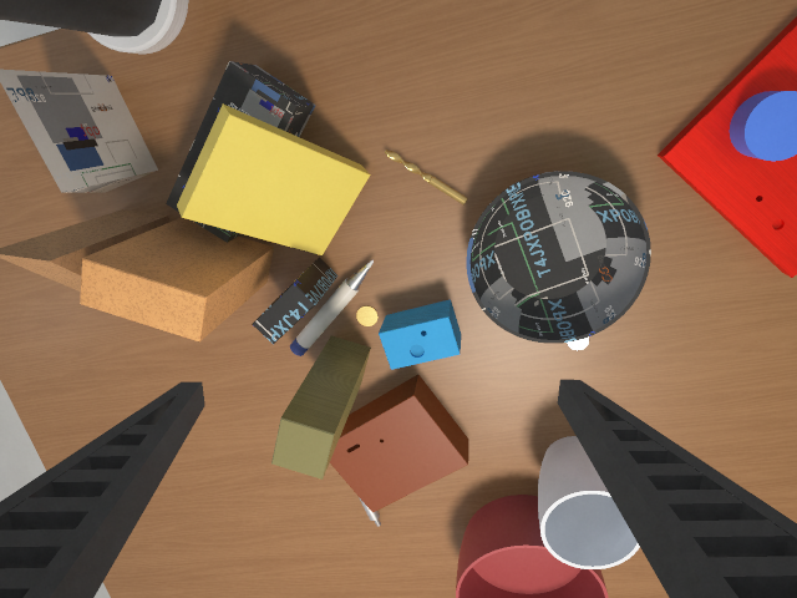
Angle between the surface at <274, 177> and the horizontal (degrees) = 42
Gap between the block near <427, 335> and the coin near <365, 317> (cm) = 0.7
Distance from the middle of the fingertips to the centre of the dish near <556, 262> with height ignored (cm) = 9.7
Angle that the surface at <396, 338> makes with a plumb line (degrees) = 90
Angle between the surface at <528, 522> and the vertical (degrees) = 3
